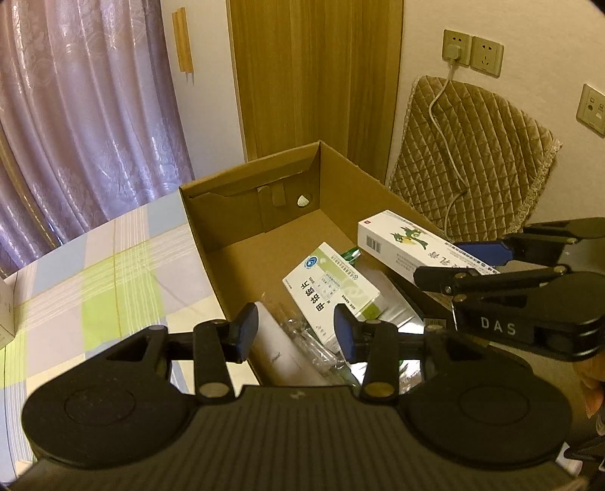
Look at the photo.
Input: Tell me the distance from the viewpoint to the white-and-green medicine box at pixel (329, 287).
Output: 286 millimeters from the camera.
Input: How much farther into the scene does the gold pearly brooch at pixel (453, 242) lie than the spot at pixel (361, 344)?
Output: I don't see a gold pearly brooch.
